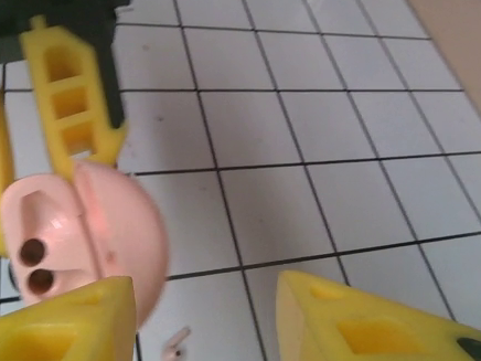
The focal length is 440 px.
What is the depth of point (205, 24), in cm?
55.1
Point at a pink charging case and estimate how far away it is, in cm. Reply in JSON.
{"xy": [86, 230], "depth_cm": 12.1}
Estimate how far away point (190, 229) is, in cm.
39.5
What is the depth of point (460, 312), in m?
0.42
